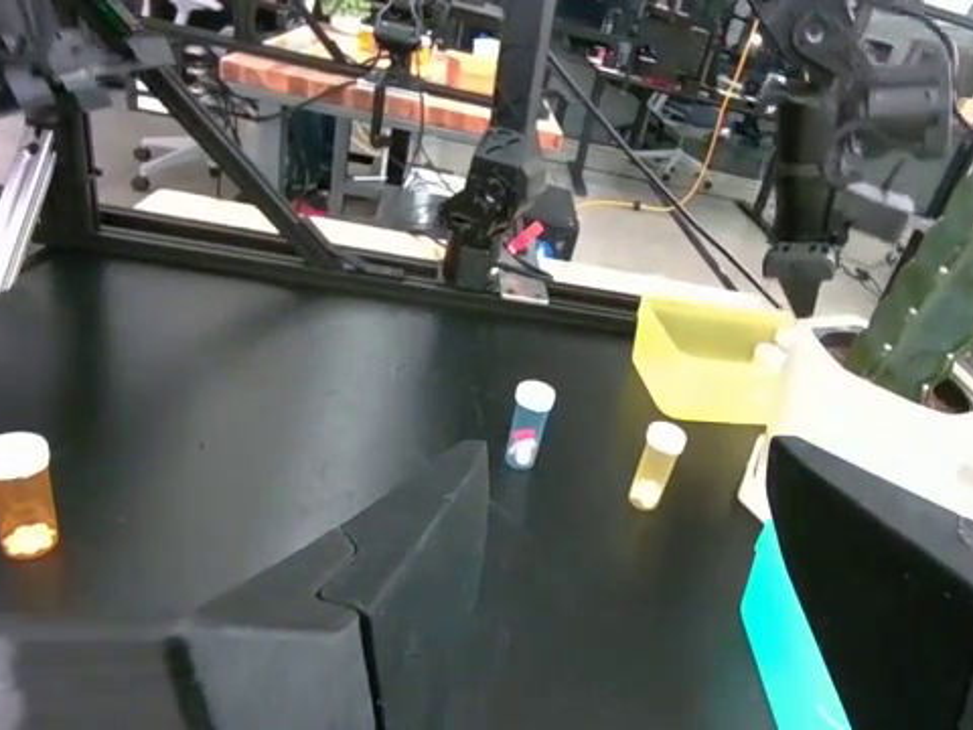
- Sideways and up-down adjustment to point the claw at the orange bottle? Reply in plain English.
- Pointing the fingers straight at the orange bottle calls for a shift of 27.1 cm to the left and 10.8 cm down.
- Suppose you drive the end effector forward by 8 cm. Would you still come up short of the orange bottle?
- Yes.
